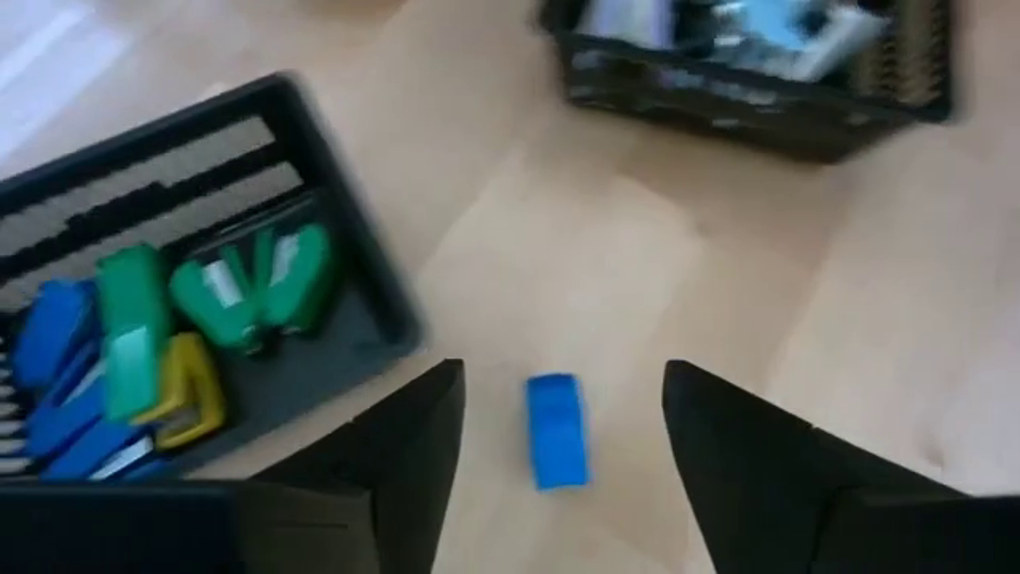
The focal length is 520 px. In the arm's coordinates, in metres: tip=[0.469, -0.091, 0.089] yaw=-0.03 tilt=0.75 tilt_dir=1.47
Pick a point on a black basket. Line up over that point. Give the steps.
Black basket: pixel (816, 121)
Where the gripper would land: (531, 432)
Gap right in the image ≈ 0.114 m
Gap up in the image ≈ 0.116 m
Image right, in the arm's axes = (cos(yaw), sin(yaw)) = (cos(-0.03), sin(-0.03)) = (1.000, -0.030)
Image up, in the arm's axes = (-sin(yaw), cos(yaw)) = (0.030, 1.000)
Move = gap right × image right + gap up × image up = 0.114 × (1.000, -0.030) + 0.116 × (0.030, 1.000) = (0.117, 0.113) m
Target = tip + move = (0.469, -0.091) + (0.117, 0.113) = (0.586, 0.022) m
Length of the move = √(0.117² + 0.113²) = 0.163 m
Lined up before the move (within 0.02 m)? 0.163 ≥ 0.02, so no
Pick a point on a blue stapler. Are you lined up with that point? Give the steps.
Blue stapler: pixel (61, 324)
Where the gripper would land: (531, 432)
Gap right in the image ≈ -0.166 m
Gap up in the image ≈ 0.036 m
Image right, in the arm's axes = (cos(yaw), sin(yaw)) = (cos(-0.03), sin(-0.03)) = (1.000, -0.030)
Image up, in the arm's axes = (-sin(yaw), cos(yaw)) = (0.030, 1.000)
Move = gap right × image right + gap up × image up = -0.166 × (1.000, -0.030) + 0.036 × (0.030, 1.000) = (-0.165, 0.041) m
Target = tip + move = (0.469, -0.091) + (-0.165, 0.041) = (0.304, -0.050) m
Length of the move = √((-0.165)² + 0.041²) = 0.170 m
Lined up (within 0.02 m)? 0.170 ≥ 0.02, so no
